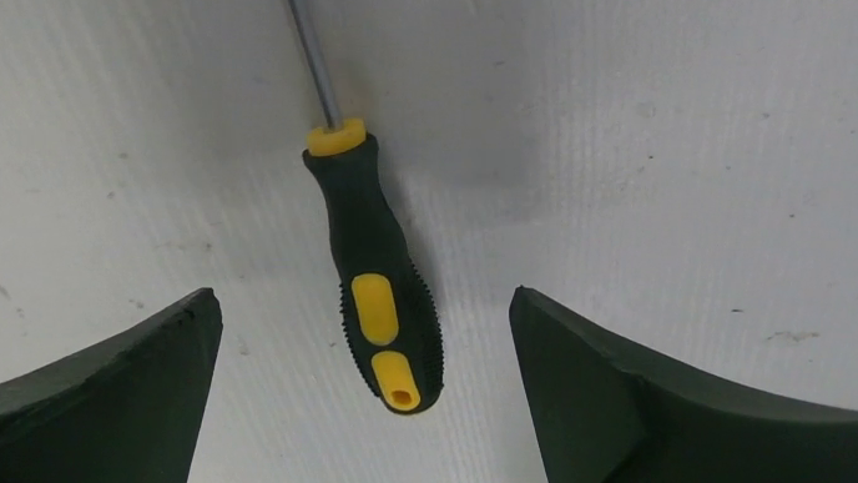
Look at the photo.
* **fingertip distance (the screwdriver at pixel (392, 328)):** 2 cm
